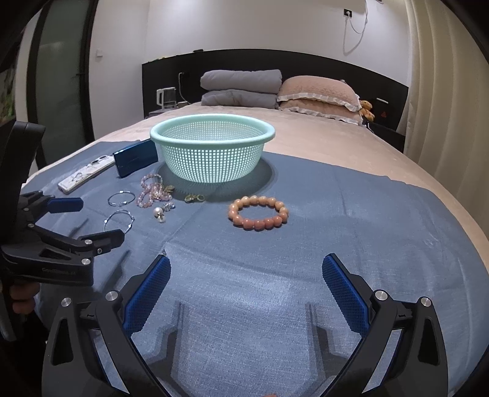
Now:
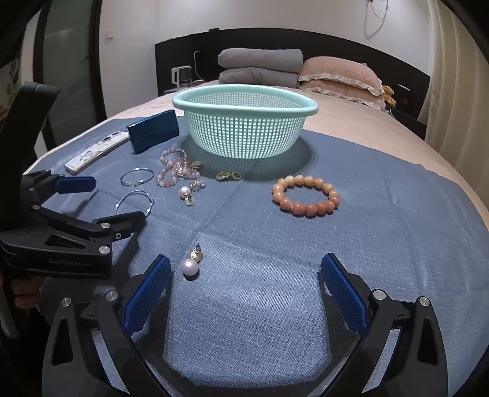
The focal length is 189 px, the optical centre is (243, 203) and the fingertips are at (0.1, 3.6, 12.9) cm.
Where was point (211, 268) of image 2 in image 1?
[173, 268]
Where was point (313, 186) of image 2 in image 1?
[267, 204]
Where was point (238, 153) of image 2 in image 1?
[205, 178]
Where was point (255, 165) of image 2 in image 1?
[219, 187]
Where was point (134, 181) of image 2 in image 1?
[119, 202]
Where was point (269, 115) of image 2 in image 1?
[230, 145]
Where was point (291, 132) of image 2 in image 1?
[251, 157]
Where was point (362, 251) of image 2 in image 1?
[302, 257]
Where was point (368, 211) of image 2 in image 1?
[317, 223]
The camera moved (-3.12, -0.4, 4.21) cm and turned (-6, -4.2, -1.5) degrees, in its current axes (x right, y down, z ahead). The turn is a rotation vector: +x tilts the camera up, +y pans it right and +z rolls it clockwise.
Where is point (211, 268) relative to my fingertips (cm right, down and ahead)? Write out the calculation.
Match in image 1: (173, 268)
Lens distortion: too large to triangulate
Estimated depth ~ 12.7 cm
Right of the camera ~ -2.3 cm
Down from the camera ~ 4.6 cm
Offset = (right, down, depth) - fingertips = (-2.3, 4.6, 12.7) - (0.1, 3.6, 12.9) = (-2.4, 1.0, -0.2) cm
Between the fingers? maybe
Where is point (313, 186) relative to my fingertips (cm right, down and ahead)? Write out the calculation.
Match in image 1: (267, 204)
Lens distortion: too large to triangulate
Estimated depth ~ 20.7 cm
Right of the camera ~ 8.1 cm
Down from the camera ~ -1.9 cm
Offset = (right, down, depth) - fingertips = (8.1, -1.9, 20.7) - (0.1, 3.6, 12.9) = (8.0, -5.5, 7.8) cm
Between the fingers? no
